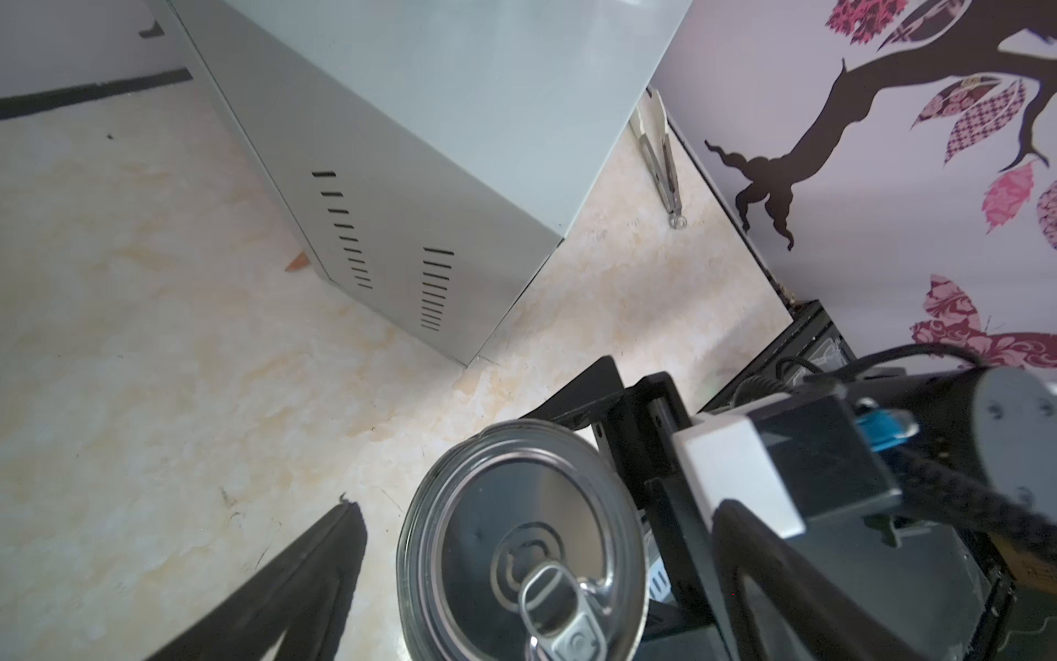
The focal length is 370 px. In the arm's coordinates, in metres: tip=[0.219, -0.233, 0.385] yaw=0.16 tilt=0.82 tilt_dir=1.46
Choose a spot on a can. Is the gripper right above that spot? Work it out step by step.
Can: pixel (523, 508)
Spot straight below the gripper: (497, 502)
Error right in the picture ≈ 0.010 m
Error up in the picture ≈ -0.002 m
Picture right, in the arm's axes = (cos(yaw), sin(yaw)) = (cos(0.16), sin(0.16)) = (0.987, 0.159)
Picture up, in the arm's axes = (-sin(yaw), cos(yaw)) = (-0.159, 0.987)
Move = error right × picture right + error up × picture up = 0.010 × (0.987, 0.159) + (-0.002) × (-0.159, 0.987) = (0.010, 0.000) m
New position = tip + move = (0.219, -0.233) + (0.010, 0.000) = (0.229, -0.233) m
Length of the move = √(0.010² + 0.000²) = 0.010 m
Lined up (within 0.02 m)? 0.010 < 0.02, so yes
